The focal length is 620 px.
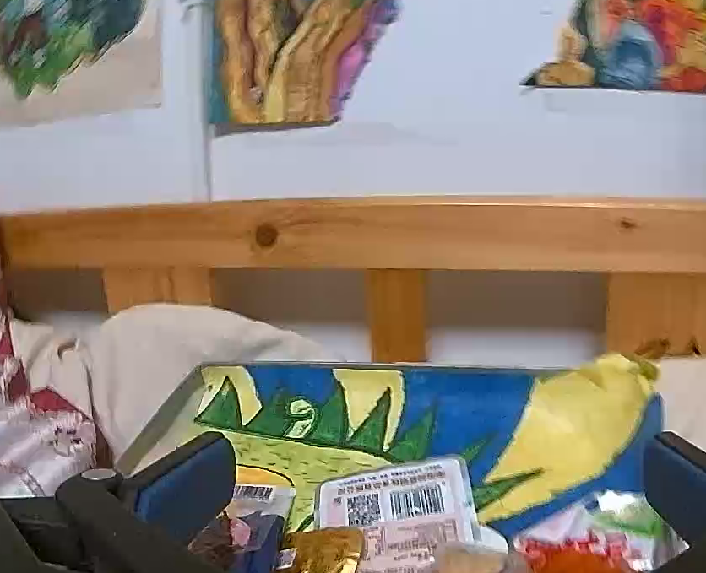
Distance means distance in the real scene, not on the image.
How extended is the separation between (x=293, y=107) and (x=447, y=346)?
253 mm

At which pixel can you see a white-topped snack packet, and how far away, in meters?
[403,502], 0.372 meters

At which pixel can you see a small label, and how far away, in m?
(257, 494), 0.388 m

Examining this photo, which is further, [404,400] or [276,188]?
[276,188]

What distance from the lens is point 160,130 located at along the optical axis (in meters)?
0.598

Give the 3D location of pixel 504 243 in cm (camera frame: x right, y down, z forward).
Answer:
(11.4, -3.3, 46.9)

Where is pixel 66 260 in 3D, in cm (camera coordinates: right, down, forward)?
(-28.9, -2.6, 58.8)

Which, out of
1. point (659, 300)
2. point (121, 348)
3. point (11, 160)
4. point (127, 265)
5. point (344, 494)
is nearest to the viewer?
point (344, 494)

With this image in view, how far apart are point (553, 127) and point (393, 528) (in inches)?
13.64

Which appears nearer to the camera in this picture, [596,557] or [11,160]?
[596,557]

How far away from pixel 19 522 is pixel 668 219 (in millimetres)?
458

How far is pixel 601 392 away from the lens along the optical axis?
405 mm

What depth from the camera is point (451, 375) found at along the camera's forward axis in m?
0.455

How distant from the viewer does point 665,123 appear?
475 mm

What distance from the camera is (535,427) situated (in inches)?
16.51

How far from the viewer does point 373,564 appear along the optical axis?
33.8 cm

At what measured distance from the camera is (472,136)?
523 mm

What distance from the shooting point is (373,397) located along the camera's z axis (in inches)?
18.58

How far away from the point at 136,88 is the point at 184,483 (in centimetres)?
57.0
